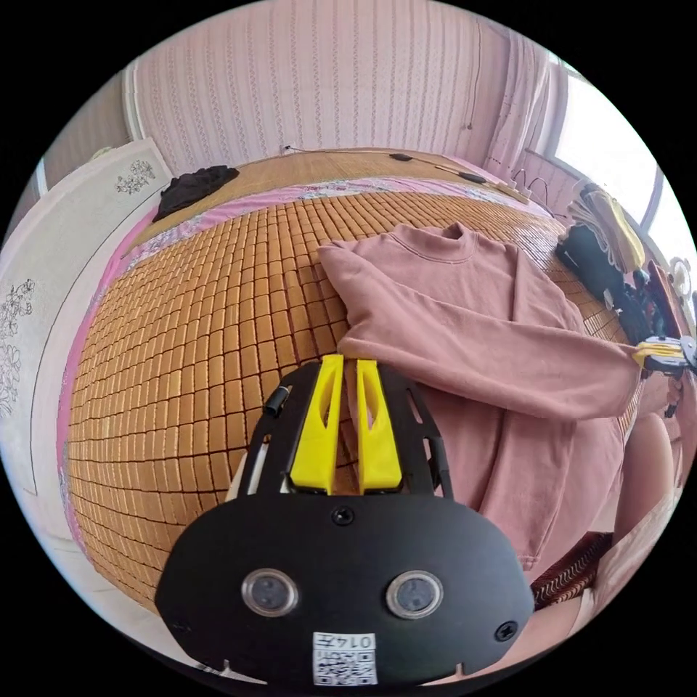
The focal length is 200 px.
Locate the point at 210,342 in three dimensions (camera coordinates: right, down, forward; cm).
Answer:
(-20.5, -1.9, 25.6)

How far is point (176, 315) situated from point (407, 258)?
16.90 inches

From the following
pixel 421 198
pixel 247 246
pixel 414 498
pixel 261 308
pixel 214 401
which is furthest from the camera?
pixel 421 198

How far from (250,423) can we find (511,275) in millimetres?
522

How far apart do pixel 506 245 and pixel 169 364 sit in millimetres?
714

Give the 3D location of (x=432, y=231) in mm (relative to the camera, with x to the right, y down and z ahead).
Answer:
(175, -264, 369)

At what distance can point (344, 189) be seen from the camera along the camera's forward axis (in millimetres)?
536

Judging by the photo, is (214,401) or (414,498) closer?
(414,498)

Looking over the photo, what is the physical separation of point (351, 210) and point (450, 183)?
25.75 inches

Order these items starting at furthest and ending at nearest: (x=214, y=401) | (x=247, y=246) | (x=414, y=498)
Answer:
(x=247, y=246), (x=214, y=401), (x=414, y=498)

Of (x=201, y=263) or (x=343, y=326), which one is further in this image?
(x=201, y=263)

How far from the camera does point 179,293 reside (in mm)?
313

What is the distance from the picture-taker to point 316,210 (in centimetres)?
44.6

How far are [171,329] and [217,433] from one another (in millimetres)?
224

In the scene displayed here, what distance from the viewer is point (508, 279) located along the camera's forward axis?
316 millimetres

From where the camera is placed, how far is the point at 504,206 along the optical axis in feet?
1.99

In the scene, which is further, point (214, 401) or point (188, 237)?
point (188, 237)

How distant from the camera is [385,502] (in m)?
0.05

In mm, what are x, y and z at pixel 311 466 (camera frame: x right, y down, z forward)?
(-13, 39, 64)

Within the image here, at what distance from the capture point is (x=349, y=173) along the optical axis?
0.65m

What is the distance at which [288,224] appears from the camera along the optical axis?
412 mm

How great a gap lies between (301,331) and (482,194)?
1.07 m

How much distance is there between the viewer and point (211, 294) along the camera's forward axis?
0.999 ft
